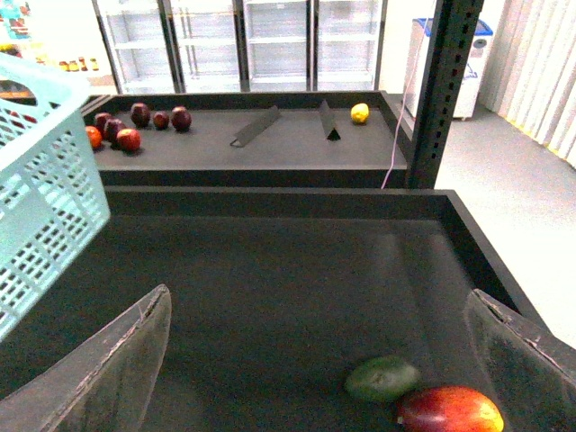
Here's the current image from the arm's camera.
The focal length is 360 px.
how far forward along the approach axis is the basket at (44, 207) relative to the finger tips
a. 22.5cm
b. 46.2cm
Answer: a.
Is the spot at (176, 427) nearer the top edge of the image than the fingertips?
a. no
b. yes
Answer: a.
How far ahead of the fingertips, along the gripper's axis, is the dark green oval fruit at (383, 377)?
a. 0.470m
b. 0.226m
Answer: b.
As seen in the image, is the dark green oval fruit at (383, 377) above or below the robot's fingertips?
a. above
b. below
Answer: b.
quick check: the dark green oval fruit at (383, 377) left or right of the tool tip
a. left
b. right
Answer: b.
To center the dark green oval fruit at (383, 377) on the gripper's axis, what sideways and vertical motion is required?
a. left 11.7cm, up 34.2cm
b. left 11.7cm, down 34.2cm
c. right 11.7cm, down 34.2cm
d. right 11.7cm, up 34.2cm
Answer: c.
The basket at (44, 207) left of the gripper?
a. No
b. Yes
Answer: b.
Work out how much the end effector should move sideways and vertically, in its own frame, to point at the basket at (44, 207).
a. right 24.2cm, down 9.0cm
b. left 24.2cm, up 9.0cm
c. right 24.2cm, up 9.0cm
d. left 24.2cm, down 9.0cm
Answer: d.
